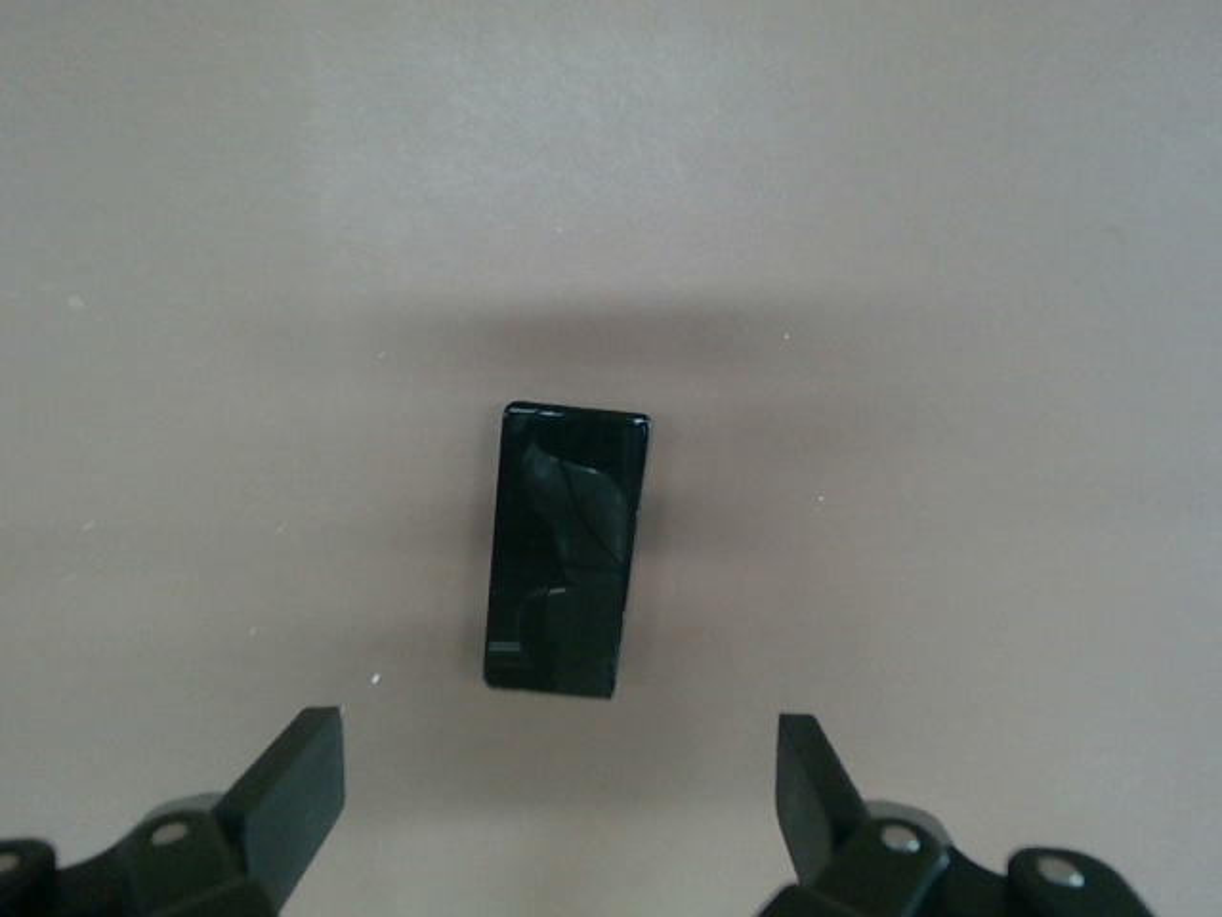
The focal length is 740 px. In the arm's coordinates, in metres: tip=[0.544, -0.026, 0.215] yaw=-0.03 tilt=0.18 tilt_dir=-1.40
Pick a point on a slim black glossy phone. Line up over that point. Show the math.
Slim black glossy phone: pixel (569, 472)
Going straight down, the gripper lands at: (573, 464)
Offset right in the picture ≈ -0.002 m
Offset up in the picture ≈ -0.004 m
Picture right, in the arm's axes = (cos(yaw), sin(yaw)) = (cos(-0.03), sin(-0.03)) = (1.000, -0.030)
Picture up, in the arm's axes = (-sin(yaw), cos(yaw)) = (0.030, 1.000)
Move = offset right · picture right + offset up · picture up = -0.002 · (1.000, -0.030) + (-0.004) · (0.030, 1.000) = (-0.002, -0.004) m
New position = tip + move = (0.544, -0.026) + (-0.002, -0.004) = (0.542, -0.030) m
Length of the move = √((-0.002)² + (-0.004)²) = 0.004 m
Lined up already (within 0.02 m)? 0.004 < 0.02, so yes
